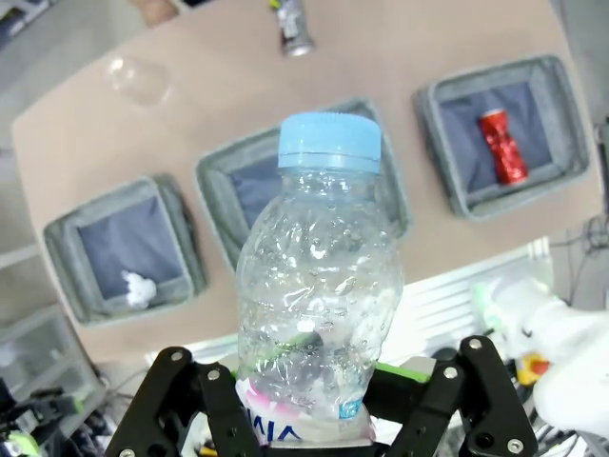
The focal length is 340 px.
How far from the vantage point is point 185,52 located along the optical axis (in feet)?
1.755

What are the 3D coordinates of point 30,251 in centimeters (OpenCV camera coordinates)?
(-144.6, 7.6, 145.0)

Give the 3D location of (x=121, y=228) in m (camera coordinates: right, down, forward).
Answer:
(-0.345, -0.018, 0.600)

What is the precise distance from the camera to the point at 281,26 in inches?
20.41

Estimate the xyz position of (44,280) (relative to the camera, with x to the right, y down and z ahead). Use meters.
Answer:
(-1.472, 0.243, 1.587)

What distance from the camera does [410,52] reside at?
51.5cm

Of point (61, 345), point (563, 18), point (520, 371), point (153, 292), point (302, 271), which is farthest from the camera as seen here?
point (61, 345)

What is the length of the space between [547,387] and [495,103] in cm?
47.9

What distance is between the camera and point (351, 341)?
3.53 inches

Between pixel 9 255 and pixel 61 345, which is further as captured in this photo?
pixel 61 345

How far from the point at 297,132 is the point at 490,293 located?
30.81 inches

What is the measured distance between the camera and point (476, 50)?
504 millimetres

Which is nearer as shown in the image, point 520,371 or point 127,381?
point 520,371

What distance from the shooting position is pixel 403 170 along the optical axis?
55.6 centimetres

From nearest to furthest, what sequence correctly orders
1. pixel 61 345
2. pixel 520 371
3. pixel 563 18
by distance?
1. pixel 520 371
2. pixel 563 18
3. pixel 61 345

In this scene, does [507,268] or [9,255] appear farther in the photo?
[9,255]

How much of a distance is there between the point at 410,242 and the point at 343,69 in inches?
12.34

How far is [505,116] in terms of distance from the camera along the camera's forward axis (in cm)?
47.8

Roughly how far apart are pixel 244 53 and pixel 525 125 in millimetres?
513

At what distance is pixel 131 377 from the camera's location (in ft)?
5.492

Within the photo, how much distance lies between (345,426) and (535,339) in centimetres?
64.7

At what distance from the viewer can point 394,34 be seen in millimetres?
510

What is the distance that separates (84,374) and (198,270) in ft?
5.198
